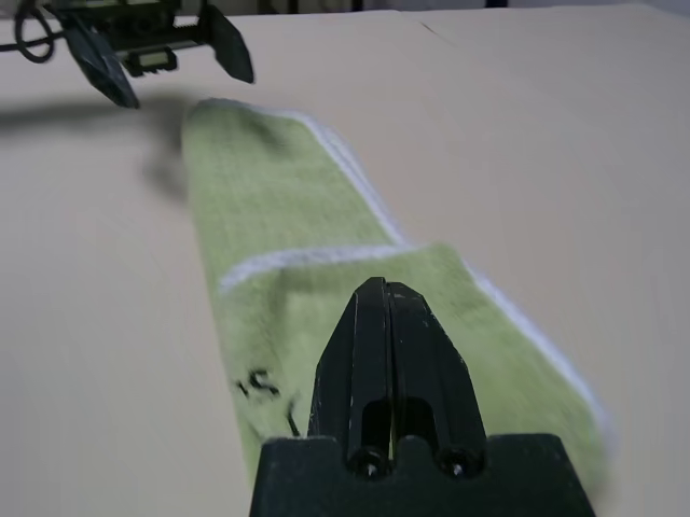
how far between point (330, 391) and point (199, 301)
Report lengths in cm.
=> 15.7cm
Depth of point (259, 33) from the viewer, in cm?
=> 56.2cm
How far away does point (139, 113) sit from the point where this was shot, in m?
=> 0.371m
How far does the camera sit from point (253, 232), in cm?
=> 25.4cm
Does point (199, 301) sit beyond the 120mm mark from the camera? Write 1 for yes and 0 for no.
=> 1
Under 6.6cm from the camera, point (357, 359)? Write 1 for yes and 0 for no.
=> 0
